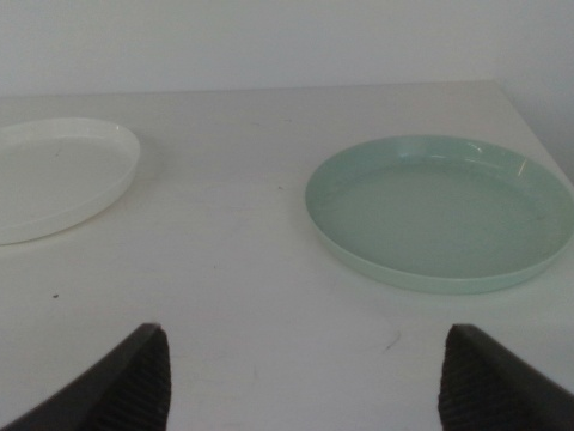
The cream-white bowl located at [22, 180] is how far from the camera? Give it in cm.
About 46.8 centimetres from the camera.
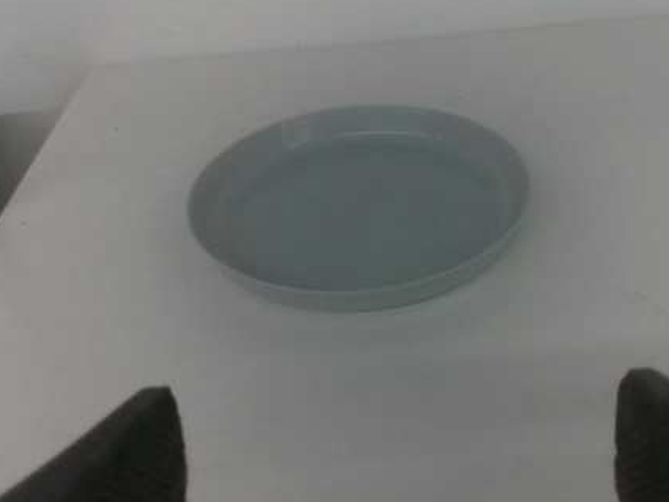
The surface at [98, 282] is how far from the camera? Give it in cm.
About 37.5 centimetres from the camera.
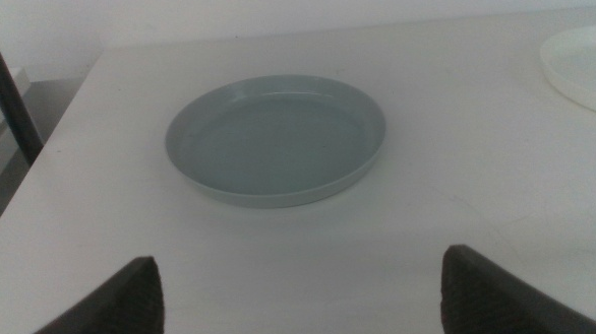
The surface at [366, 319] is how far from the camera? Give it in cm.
About 25.5 centimetres from the camera.
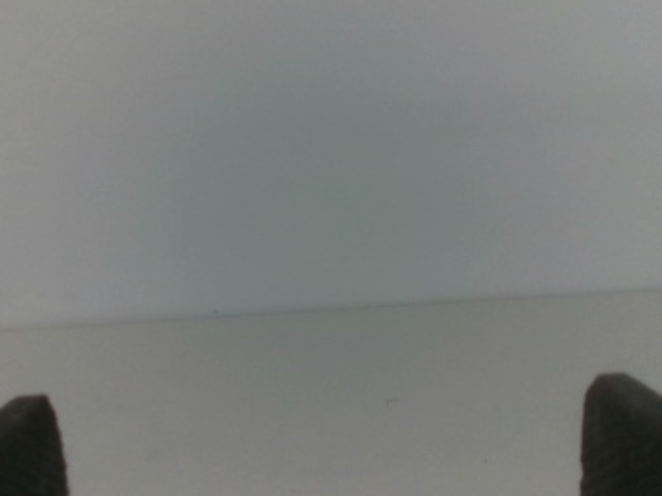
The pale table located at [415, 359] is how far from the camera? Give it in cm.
About 60.7 centimetres from the camera.
